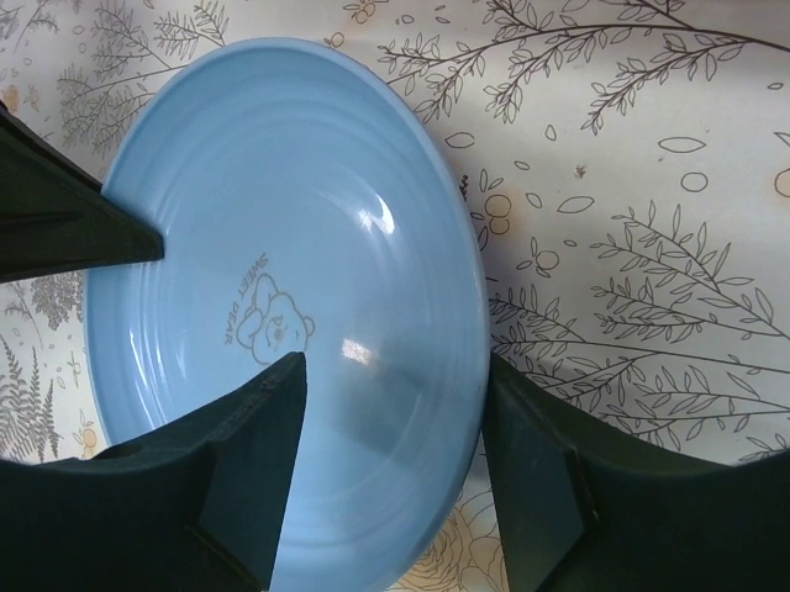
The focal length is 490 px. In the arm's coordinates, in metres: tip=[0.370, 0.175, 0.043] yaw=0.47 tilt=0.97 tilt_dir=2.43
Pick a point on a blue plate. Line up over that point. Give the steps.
Blue plate: at (303, 202)
Where the gripper would land: (417, 357)
Error right in the image ~ -0.050 m
Error up in the image ~ 0.057 m
Image right, in the arm's axes = (cos(yaw), sin(yaw)) = (cos(0.47), sin(0.47)) = (0.892, 0.453)
Image up, in the arm's axes = (-sin(yaw), cos(yaw)) = (-0.453, 0.892)
Move = error right * image right + error up * image up = -0.050 * (0.892, 0.453) + 0.057 * (-0.453, 0.892) = (-0.070, 0.028) m
Target = tip + move = (0.370, 0.175) + (-0.070, 0.028) = (0.300, 0.203) m
Distance to move = sqrt((-0.070)**2 + 0.028**2) = 0.075 m
Lined up before moving (within 0.02 m)? 0.075 >= 0.02, so no
